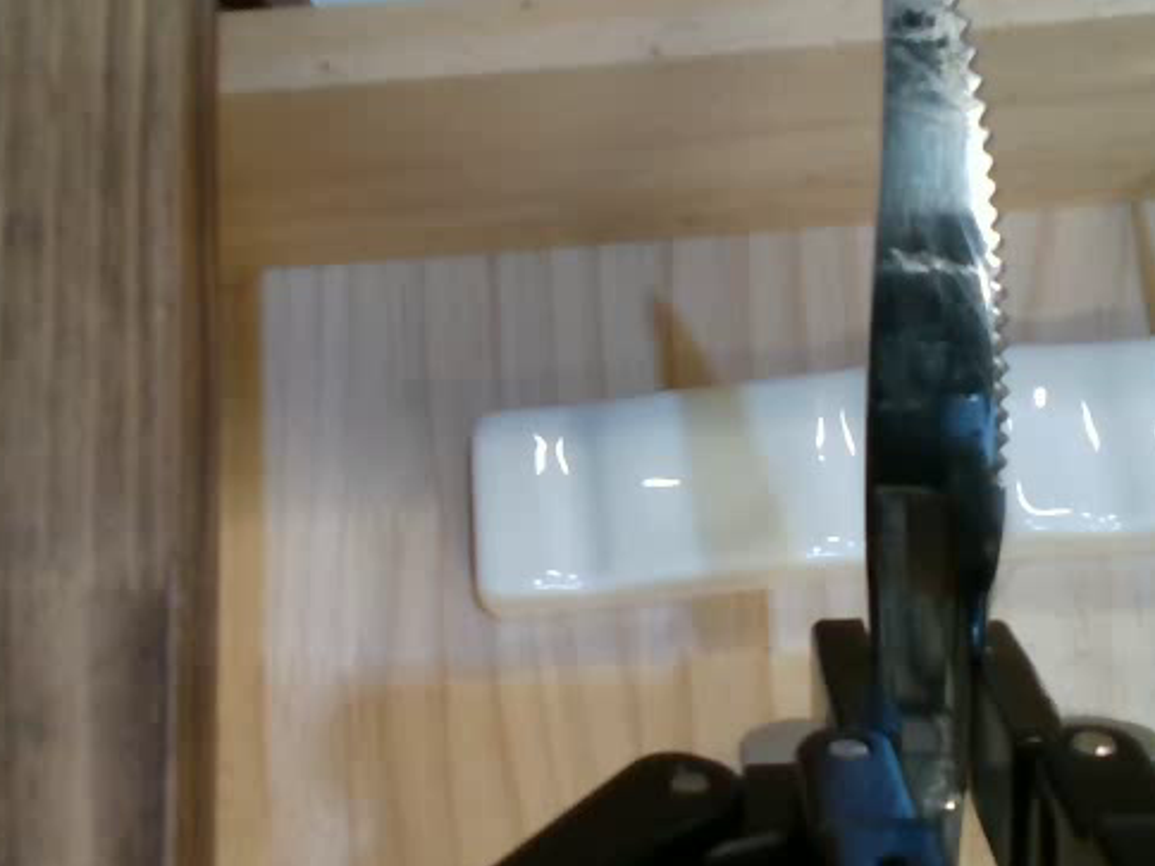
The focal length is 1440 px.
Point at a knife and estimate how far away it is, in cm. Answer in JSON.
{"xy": [936, 421], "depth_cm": 16.1}
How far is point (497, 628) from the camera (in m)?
0.317
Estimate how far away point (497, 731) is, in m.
0.313
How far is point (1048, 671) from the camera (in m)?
0.305
